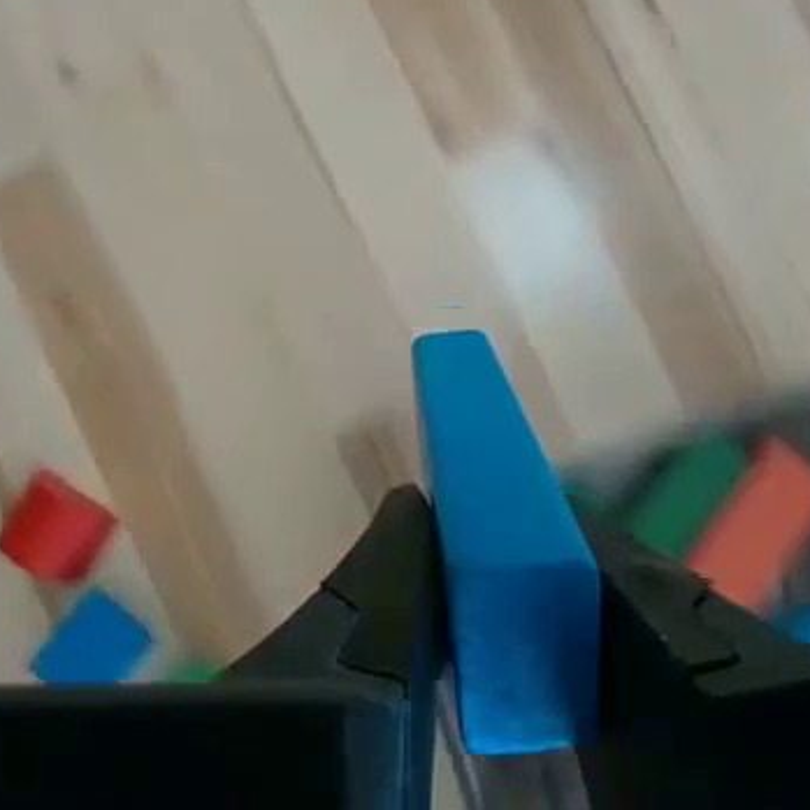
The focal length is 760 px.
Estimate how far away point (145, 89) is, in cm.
30.0
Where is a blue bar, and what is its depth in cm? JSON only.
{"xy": [486, 565], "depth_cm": 7.6}
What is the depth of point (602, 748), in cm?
8.4
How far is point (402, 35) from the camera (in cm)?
30.1
